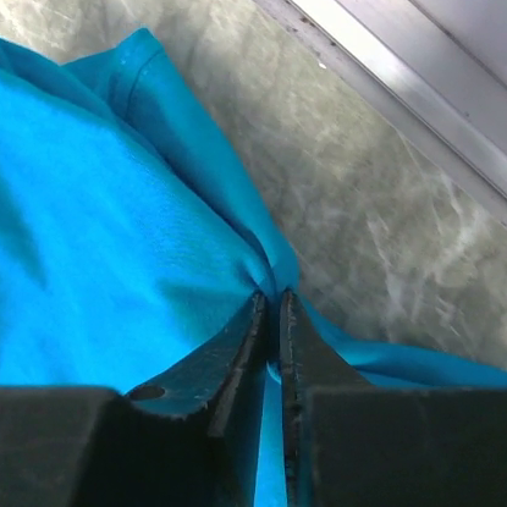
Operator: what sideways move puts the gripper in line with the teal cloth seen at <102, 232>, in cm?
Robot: 5.7 cm left
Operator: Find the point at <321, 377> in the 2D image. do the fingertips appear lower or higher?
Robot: higher
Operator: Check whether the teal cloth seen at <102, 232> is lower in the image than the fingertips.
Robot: no
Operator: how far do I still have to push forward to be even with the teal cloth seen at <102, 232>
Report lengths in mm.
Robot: 21 mm
